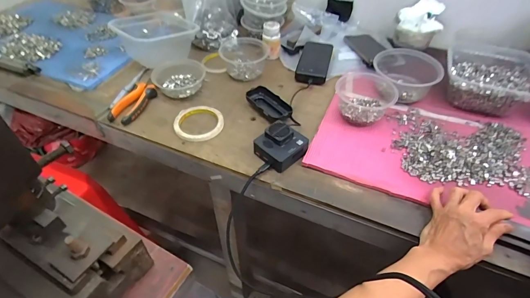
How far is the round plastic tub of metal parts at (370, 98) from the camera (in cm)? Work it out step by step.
Opposite edges: (335, 93), (398, 93)
Actual size ≈ 12.9 cm
Size in the image = 398 - 335 = 63 px
Focal length ≈ 320 px
Depth = focal length · actual size / size in the image = 320 · 12.9 / 63 = 65.5 cm
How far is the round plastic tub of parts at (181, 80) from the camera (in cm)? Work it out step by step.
Opposite edges: (150, 75), (205, 75)
Actual size ≈ 12.3 cm
Size in the image = 205 - 150 = 55 px
Depth = focal length · actual size / size in the image = 320 · 12.3 / 55 = 71.6 cm
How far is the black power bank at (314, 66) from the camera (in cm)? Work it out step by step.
Opposite edges: (319, 42), (308, 83)
Actual size ≈ 10.6 cm
Size in the image = √((319 - 308)² + (83 - 42)²) = 42 px
Depth = focal length · actual size / size in the image = 320 · 10.6 / 42 = 80.8 cm
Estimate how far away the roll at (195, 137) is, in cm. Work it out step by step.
Opposite edges: (173, 123), (224, 123)
Actual size ≈ 10.3 cm
Size in the image = 224 - 173 = 51 px
Depth = focal length · actual size / size in the image = 320 · 10.3 / 51 = 64.6 cm
